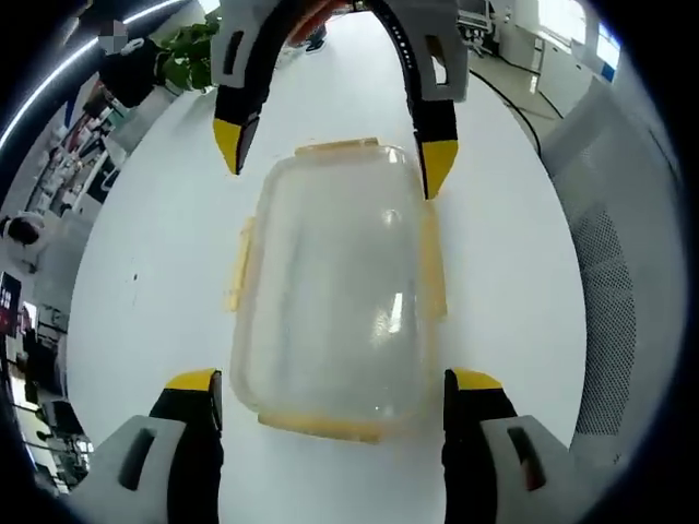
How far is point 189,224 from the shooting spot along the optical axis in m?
0.28

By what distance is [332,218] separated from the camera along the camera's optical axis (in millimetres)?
219

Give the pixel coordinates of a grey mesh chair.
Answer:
[623, 306]

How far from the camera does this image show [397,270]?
0.617ft

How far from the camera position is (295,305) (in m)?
0.20

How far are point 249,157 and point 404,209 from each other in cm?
23.9

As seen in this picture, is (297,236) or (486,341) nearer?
(486,341)

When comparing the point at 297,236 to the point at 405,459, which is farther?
the point at 297,236

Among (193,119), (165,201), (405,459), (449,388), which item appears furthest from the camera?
(193,119)

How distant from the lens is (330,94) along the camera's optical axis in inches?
12.56

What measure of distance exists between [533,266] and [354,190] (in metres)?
0.19

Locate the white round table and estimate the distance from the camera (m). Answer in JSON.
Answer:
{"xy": [153, 273], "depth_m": 0.265}

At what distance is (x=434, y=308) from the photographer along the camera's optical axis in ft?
0.56

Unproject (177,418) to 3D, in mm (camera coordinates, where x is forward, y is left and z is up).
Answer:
(52, 59, -54)

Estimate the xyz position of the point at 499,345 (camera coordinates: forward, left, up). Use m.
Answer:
(0.146, -0.124, -0.064)

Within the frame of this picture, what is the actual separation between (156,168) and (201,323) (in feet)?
1.65

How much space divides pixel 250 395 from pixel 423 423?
14.9 centimetres

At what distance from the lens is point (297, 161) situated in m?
0.26

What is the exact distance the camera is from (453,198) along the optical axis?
0.20 m

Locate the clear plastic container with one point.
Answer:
[333,286]
